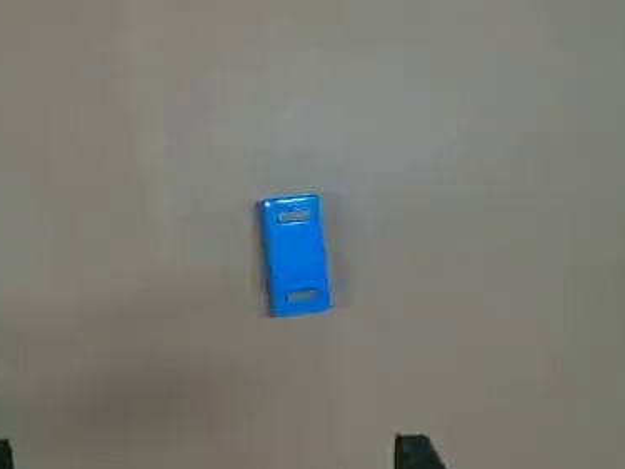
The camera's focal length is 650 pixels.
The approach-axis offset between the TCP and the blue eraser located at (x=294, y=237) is 43.6 centimetres.
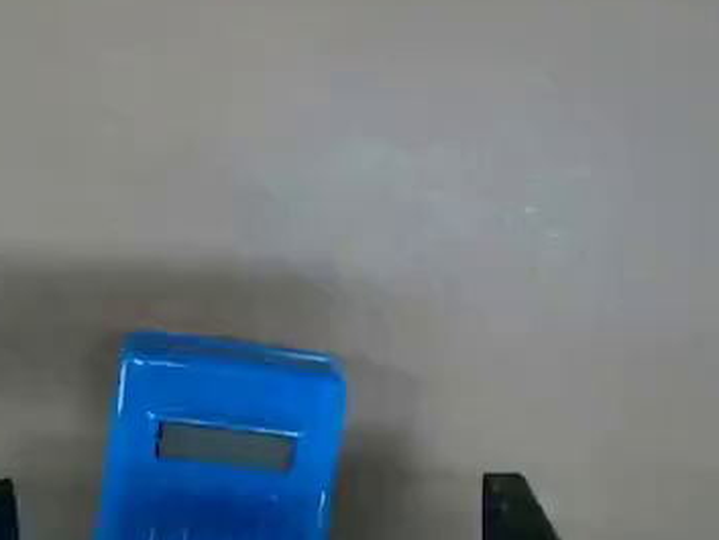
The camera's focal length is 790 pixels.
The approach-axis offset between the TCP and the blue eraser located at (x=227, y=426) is 1.8 centimetres.
